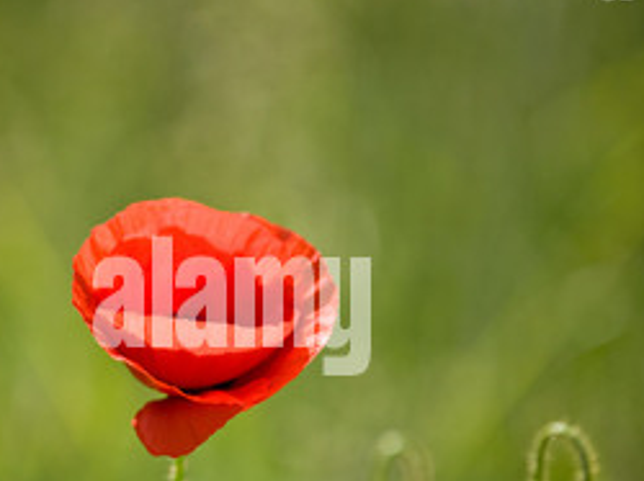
Question: How far are point (112, 250) and the red poppy flower at (202, 312) from each other?
Answer: 2.4 centimetres

Question: what depth is the red poppy flower at
Answer: 32.9 centimetres

Question: At what distance from the camera does point (112, 250) appear?
Answer: 31.6 centimetres

Question: Point (294, 258): less than 13 centimetres from camera? Reply YES or NO.
Answer: NO

Question: Does point (253, 294) fall at a range of less than 17 centimetres from the camera? Reply YES or NO.
Answer: NO

